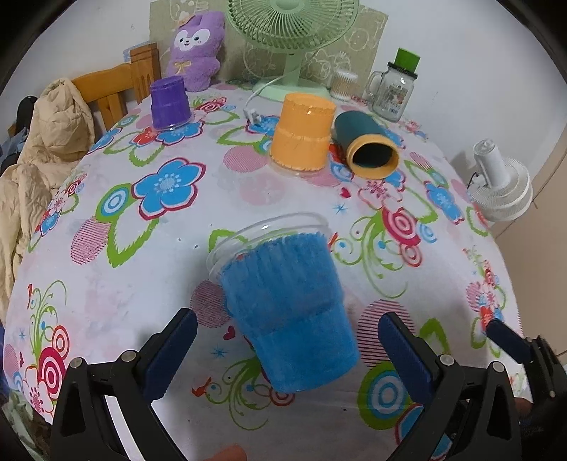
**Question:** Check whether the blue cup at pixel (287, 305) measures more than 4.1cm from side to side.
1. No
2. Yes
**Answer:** 2.

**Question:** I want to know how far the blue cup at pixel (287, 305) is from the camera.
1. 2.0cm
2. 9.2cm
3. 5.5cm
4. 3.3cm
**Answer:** 2.

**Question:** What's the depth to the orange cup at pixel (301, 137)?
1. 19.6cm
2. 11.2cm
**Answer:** 1.

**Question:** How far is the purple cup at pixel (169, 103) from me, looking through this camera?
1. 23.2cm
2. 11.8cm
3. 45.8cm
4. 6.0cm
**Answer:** 1.

